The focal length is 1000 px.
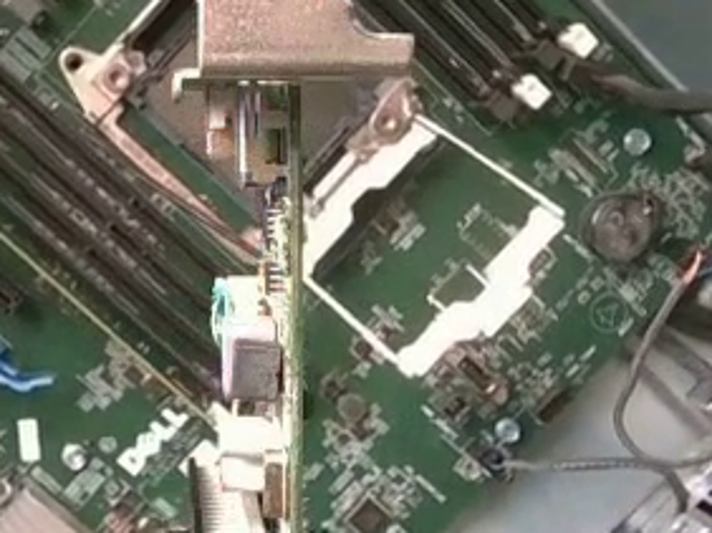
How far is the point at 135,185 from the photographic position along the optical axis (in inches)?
11.85

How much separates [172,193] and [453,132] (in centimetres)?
9.4

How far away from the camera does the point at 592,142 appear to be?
1.088 ft

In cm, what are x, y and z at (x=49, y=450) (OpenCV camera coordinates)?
(-9.8, 5.9, 30.5)

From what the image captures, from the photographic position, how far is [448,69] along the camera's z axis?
1.031 feet

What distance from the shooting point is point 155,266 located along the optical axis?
0.302m

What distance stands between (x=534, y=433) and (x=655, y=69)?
0.121 m

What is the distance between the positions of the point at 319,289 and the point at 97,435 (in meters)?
0.087

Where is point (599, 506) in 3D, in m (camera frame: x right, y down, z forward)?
(0.083, 0.084, 0.364)

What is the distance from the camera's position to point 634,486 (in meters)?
0.365

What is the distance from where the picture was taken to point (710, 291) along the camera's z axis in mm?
361

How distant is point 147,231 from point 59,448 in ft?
0.247

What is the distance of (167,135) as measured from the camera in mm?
301

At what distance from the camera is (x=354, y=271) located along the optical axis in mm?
320

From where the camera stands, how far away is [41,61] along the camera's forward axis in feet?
0.958

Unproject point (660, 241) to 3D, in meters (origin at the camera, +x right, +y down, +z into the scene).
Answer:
(0.096, -0.008, 0.340)
